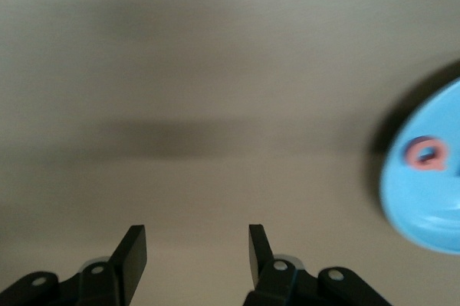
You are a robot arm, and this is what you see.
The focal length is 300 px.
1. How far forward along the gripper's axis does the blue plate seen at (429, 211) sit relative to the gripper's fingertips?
~12.0 cm
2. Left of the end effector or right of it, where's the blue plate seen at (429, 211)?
right
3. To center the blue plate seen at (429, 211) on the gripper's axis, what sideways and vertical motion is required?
right by 22.2 cm / down by 3.6 cm
